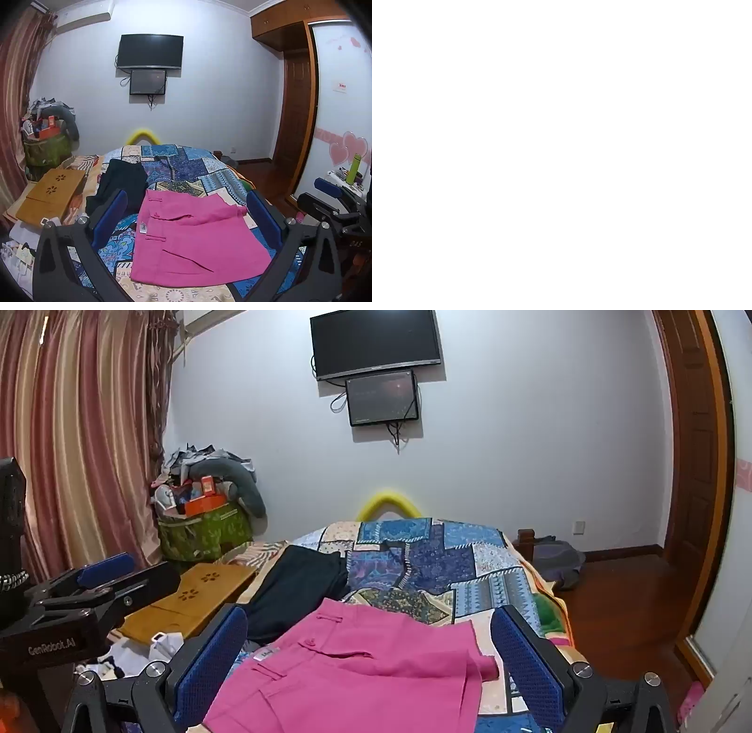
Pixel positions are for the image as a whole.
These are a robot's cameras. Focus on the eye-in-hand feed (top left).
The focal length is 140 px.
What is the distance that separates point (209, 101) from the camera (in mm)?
1729

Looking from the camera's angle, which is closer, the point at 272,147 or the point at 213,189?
the point at 213,189

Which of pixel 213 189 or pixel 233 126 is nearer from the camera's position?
pixel 213 189

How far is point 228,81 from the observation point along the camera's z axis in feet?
5.548

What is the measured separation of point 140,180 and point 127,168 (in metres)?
0.127

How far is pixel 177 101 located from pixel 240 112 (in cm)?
92.0

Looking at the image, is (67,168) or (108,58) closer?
(67,168)

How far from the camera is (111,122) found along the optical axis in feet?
4.938

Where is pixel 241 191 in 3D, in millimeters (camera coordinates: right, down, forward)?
(253, 196, 615)

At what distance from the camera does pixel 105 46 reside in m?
1.158

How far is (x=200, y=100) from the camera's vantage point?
1.691 metres

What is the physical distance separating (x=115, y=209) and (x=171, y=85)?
1660 mm

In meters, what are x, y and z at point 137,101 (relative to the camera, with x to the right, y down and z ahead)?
(-0.567, -0.547, 1.516)

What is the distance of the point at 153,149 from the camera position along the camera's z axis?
3.227 feet

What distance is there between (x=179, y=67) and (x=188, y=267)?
1.687 m

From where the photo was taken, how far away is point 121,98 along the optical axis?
1449 mm

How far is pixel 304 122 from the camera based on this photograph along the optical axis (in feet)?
5.064
